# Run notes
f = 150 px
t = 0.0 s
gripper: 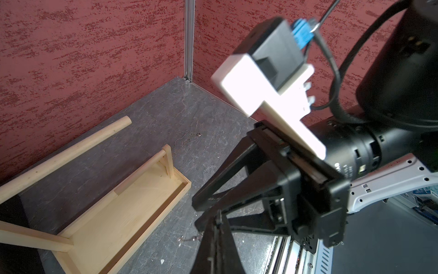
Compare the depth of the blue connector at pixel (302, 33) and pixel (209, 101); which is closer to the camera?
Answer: Pretty sure it's the blue connector at pixel (302, 33).
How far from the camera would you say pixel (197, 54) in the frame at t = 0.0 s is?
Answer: It's 0.787 m away.
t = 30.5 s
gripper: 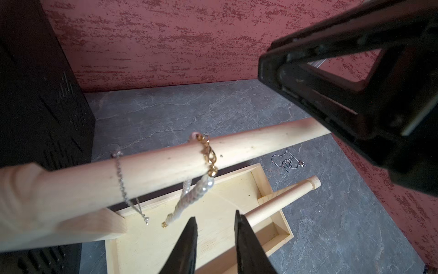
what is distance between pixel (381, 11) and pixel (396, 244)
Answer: My estimate is 0.685 m.
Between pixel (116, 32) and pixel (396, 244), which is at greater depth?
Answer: Pixel (396, 244) is deeper.
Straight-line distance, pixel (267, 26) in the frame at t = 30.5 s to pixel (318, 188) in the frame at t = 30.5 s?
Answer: I get 0.439 m.
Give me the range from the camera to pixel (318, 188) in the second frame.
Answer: The depth is 0.439 m.
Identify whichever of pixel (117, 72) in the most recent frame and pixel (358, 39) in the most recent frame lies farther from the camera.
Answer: Pixel (117, 72) in the most recent frame is further away.
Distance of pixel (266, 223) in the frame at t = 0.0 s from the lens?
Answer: I'd say 0.134 m.
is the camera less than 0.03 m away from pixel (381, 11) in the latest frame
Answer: No
